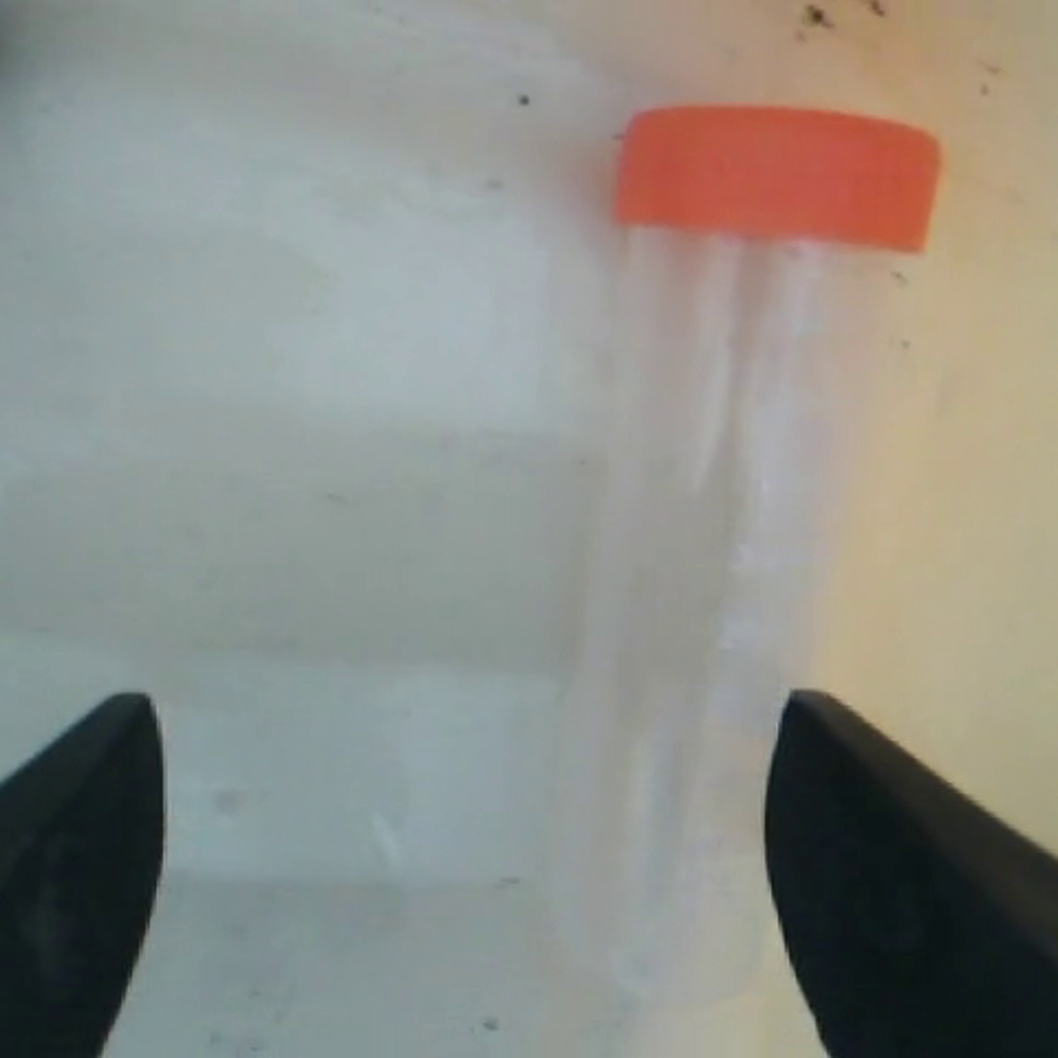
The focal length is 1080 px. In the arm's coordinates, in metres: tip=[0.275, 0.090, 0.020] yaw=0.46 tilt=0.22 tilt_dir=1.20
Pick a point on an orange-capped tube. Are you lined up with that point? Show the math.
Orange-capped tube: pixel (724, 552)
Going straight down, the gripper lands at: (432, 682)
Gap right in the image ≈ 0.039 m
Gap up in the image ≈ 0.018 m
Image right, in the arm's axes = (cos(yaw), sin(yaw)) = (cos(0.46), sin(0.46)) = (0.896, 0.444)
Image up, in the arm's axes = (-sin(yaw), cos(yaw)) = (-0.444, 0.896)
Move = gap right · image right + gap up · image up = 0.039 · (0.896, 0.444) + 0.018 · (-0.444, 0.896) = (0.027, 0.033) m
Target = tip + move = (0.275, 0.090) + (0.027, 0.033) = (0.302, 0.123) m
Distance to move = √(0.027² + 0.033²) = 0.043 m
Lined up (within 0.02 m)? 0.043 ≥ 0.02, so no
